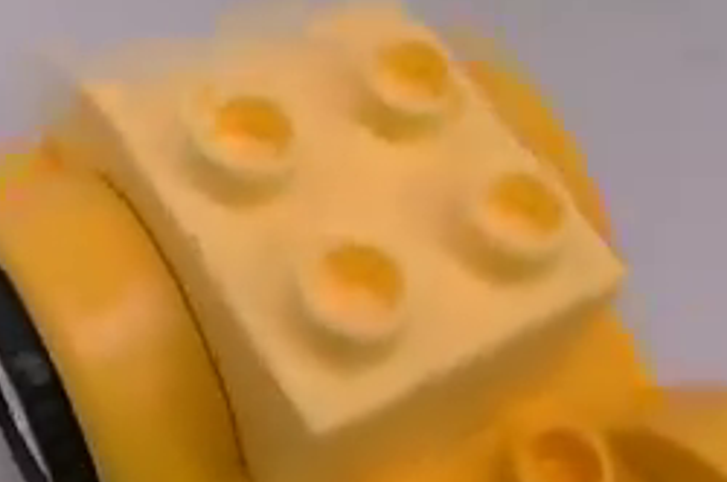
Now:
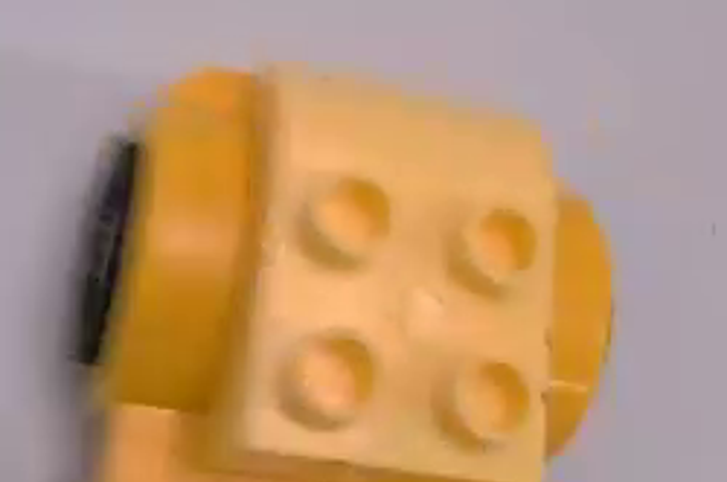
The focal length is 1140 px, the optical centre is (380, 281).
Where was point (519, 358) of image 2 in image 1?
moved
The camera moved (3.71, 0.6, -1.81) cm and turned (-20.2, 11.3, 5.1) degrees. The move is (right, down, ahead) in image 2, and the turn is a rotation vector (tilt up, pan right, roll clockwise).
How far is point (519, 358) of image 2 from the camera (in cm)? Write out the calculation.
In image 1: it moved, so can't triangulate
Estimated depth ≈ 11.1 cm
